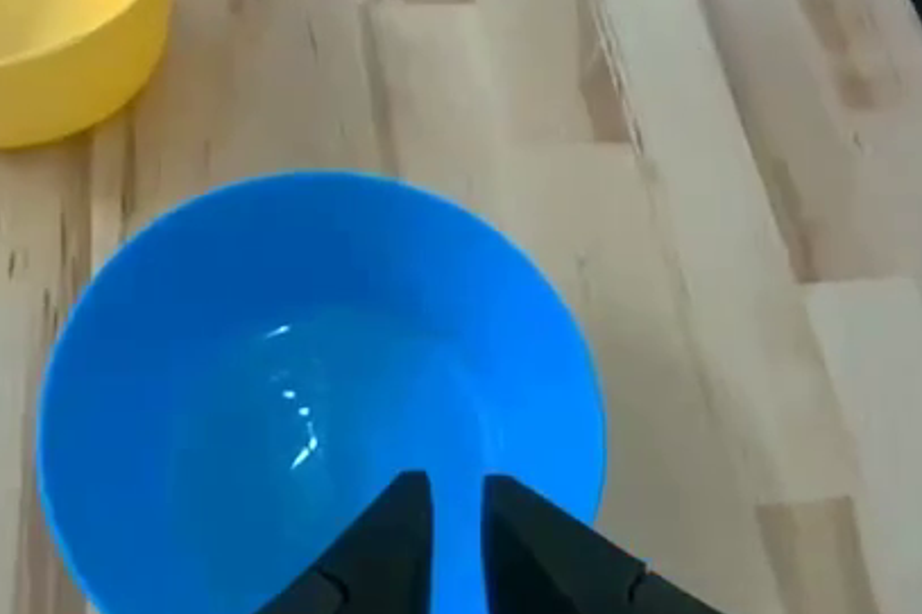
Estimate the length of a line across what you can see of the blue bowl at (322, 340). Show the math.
True size ≈ 12.3 cm
Opposite edges: (45, 387), (602, 458)
Apparent size = √((602 - 45)² + (458 - 387)²) = 562 px
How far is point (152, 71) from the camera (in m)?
0.24
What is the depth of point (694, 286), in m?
0.24
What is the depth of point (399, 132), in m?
0.24
